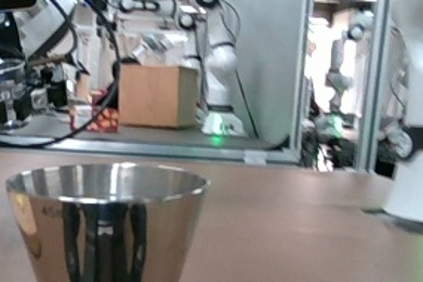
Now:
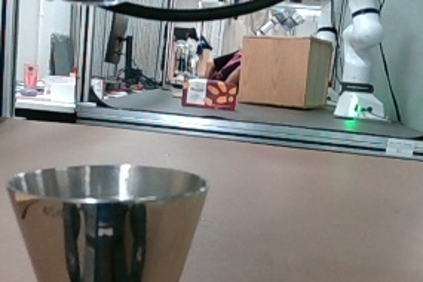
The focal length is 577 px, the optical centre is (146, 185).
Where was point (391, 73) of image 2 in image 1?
[246, 95]
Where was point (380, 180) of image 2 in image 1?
[233, 181]
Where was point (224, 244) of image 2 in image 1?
hidden
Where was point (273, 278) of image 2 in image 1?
hidden
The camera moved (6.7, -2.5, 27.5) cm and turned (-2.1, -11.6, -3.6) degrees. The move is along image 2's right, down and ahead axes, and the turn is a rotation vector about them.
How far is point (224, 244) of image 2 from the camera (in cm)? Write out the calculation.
Match in image 1: hidden, so can't triangulate
Depth ~ 49.9 cm
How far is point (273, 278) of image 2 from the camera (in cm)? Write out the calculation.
Match in image 1: hidden, so can't triangulate
Depth ~ 42.4 cm
